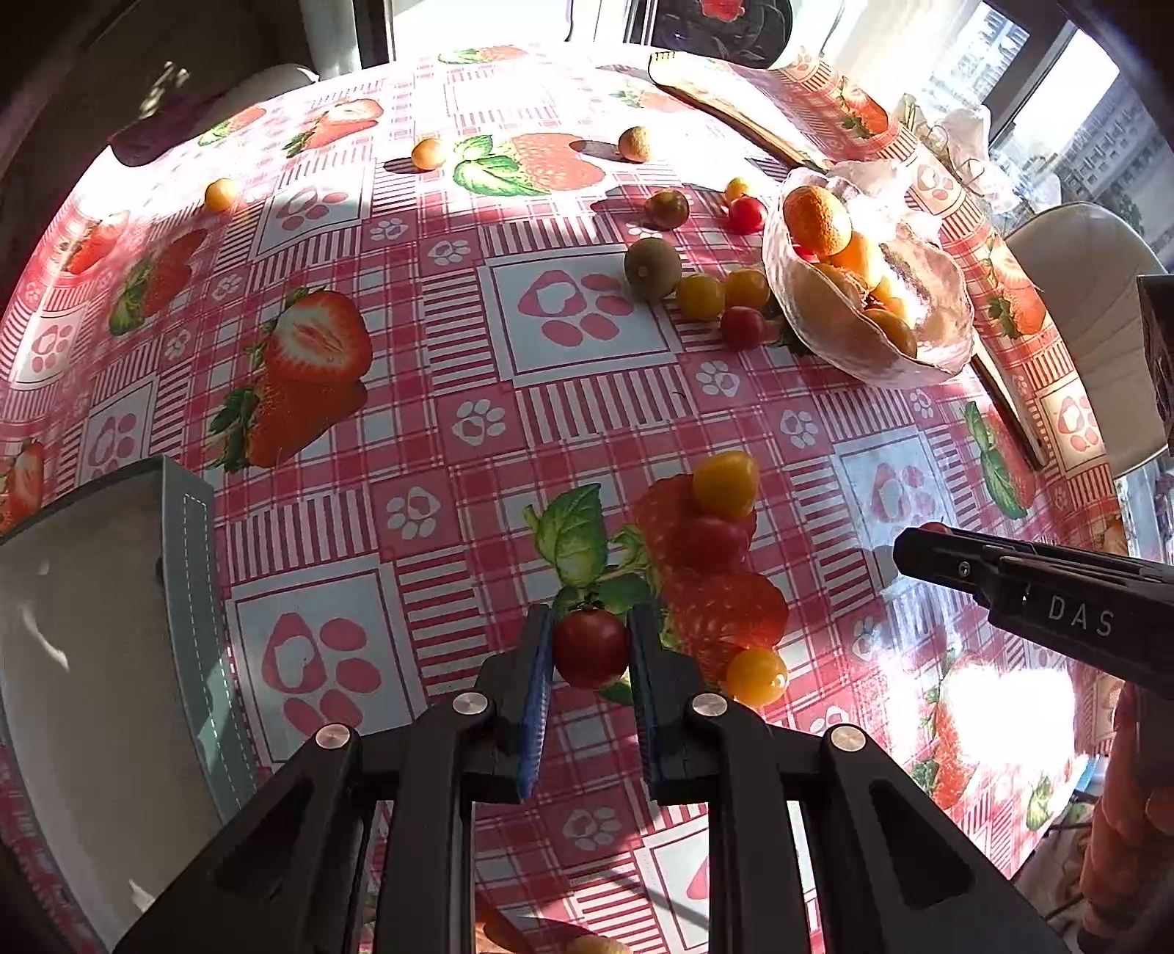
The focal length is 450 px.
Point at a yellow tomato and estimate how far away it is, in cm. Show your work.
Pixel: (725, 485)
Opposite edges: (691, 486), (759, 486)
Size in the image = 759 - 691 = 68 px
Real size ≈ 2.4 cm
Depth = focal length · real size / size in the image = 450 · 2.4 / 68 = 15.9 cm
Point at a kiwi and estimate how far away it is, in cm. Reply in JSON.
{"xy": [651, 268], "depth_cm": 17.1}
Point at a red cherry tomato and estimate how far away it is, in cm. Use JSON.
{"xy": [591, 648], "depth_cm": 11.2}
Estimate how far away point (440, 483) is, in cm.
15.5
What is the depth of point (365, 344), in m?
0.166
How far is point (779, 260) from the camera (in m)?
0.169
